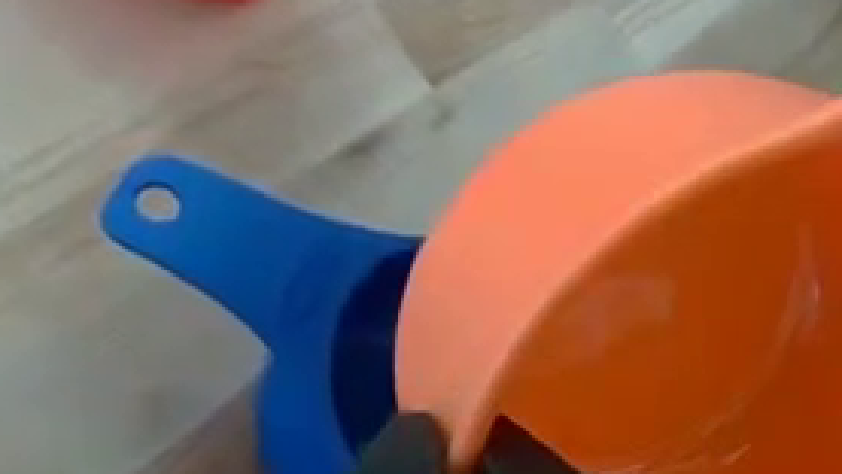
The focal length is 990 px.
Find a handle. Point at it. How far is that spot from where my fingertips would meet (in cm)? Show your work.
Where the fingertips would meet: pixel (459, 463), depth: about 11.0 cm
Handle: pixel (262, 253), depth: about 24.3 cm
Forward = object depth - fingertip depth = 24.3 - 11.0 = 13.3 cm
Right of the fingertips: about -3.6 cm
Down from the fingertips: about -2.8 cm
Total distance = sqrt(forward^2 + right^2 + down^2) = sqrt(13.3^2 + (-3.6)^2 + (-2.8)^2) = 14.1 cm
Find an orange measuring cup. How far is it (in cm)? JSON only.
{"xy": [810, 308], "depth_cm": 14.0}
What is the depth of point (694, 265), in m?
0.14
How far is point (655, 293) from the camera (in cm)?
13.8
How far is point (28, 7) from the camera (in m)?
0.28
